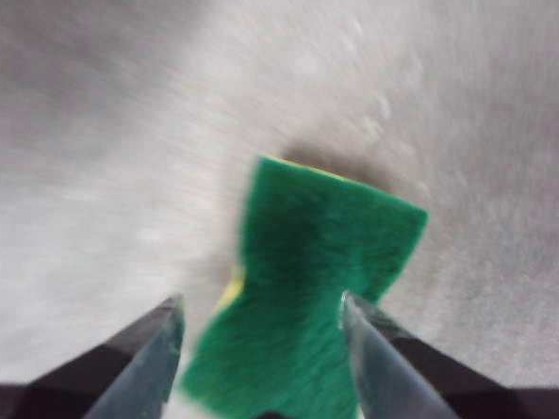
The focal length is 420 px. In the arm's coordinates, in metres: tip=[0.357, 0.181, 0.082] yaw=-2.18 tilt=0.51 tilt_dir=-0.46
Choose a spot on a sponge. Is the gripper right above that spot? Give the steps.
Sponge: pixel (323, 233)
Spot straight below the gripper: (269, 300)
Gap right in the picture ≈ 0.020 m
Gap up in the picture ≈ 0.025 m
Picture right, in the arm's axes = (cos(yaw), sin(yaw)) = (cos(-2.18), sin(-2.18)) = (-0.572, -0.820)
Picture up, in the arm's axes = (-sin(yaw), cos(yaw)) = (0.820, -0.572)
Move = gap right * picture right + gap up * picture up = 0.020 * (-0.572, -0.820) + 0.025 * (0.820, -0.572) = (0.009, -0.031) m
Target = tip + move = (0.357, 0.181) + (0.009, -0.031) = (0.366, 0.150) m
Distance to move = sqrt(0.009^2 + (-0.031)^2) = 0.032 m
Lined up (within 0.02 m)? 0.032 >= 0.02, so no
